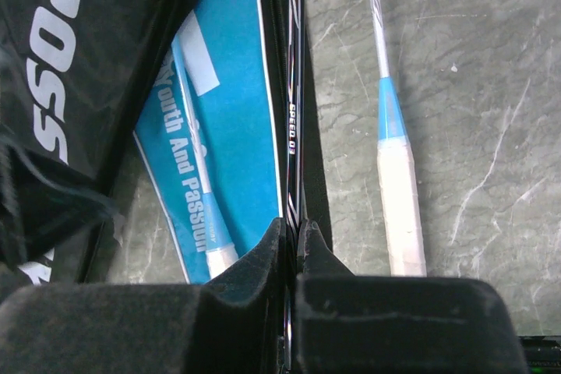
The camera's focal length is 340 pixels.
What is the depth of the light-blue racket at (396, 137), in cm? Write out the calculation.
Actual size ≈ 2.1 cm
Edges: (378, 140), (407, 136)
Size in the image = √((407 − 378)² + (140 − 136)²) = 29 px
Depth = focal length × actual size ÷ size in the image = 340 × 2.1 ÷ 29 = 24.6 cm
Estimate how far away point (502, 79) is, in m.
0.242
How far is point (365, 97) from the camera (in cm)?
26.9
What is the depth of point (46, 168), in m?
0.261
